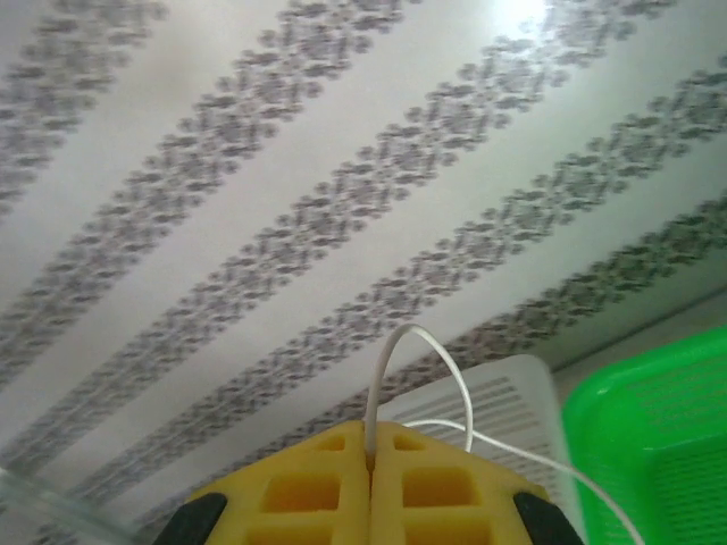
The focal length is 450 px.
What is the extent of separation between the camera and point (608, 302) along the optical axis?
0.53 meters

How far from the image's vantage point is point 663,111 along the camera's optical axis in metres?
0.41

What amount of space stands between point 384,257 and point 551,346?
0.25 m

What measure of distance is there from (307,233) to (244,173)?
0.09 metres

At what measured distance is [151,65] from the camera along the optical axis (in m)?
0.41

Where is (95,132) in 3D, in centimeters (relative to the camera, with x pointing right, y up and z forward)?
(-26.9, 14.6, 44.5)

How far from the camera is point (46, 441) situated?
730 mm

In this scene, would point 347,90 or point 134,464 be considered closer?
point 347,90

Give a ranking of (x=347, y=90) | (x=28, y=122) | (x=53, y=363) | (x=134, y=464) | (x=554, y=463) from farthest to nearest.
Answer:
(x=134, y=464), (x=53, y=363), (x=28, y=122), (x=347, y=90), (x=554, y=463)

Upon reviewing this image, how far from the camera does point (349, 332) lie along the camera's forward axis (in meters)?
0.58

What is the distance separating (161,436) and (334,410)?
292 millimetres

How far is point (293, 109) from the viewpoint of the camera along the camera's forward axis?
1.395ft

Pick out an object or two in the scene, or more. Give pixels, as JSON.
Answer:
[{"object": "whitish wire", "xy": [381, 362]}]

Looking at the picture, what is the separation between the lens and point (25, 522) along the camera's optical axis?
0.77 m

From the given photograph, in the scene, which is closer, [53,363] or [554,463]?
[554,463]

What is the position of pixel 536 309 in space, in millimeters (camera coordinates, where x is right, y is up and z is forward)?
(211, -39, 545)

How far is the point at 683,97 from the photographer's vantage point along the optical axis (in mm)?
402

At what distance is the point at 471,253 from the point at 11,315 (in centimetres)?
59.6
